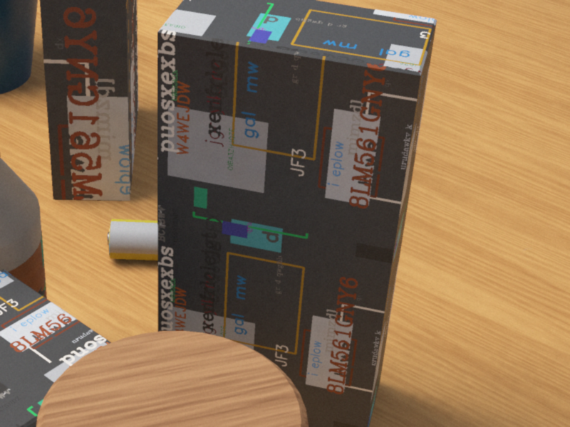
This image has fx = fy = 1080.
1. Roughly how far is the box seen at [289, 183] from the spot at pixel [360, 297] in the actual scene? A rough figure will do. Say it as you would aloud.
forty-nine millimetres
2. Order the spot at pixel [360, 297] and the spot at pixel [87, 383] by distance to the camera: which is closest?
the spot at pixel [87, 383]
3. Give me the depth of the spot at pixel [429, 112]. A rough figure will do. Say it as you would aloud.
six hundred thirty-six millimetres
4. Can you tell how far the box seen at [289, 183] is from the camera? A rough figure will do. Say it as you would aloud.
three hundred fifty-two millimetres
5. Which is closer: the spot at pixel [568, 97], the spot at pixel [402, 307]?
the spot at pixel [402, 307]
6. Farther one, the spot at pixel [236, 292] or the spot at pixel [277, 405]?
the spot at pixel [236, 292]
7. From the spot at pixel [277, 405], how far is the spot at pixel [87, 383]? A rough figure will do. Say it as you would aloud.
forty-nine millimetres
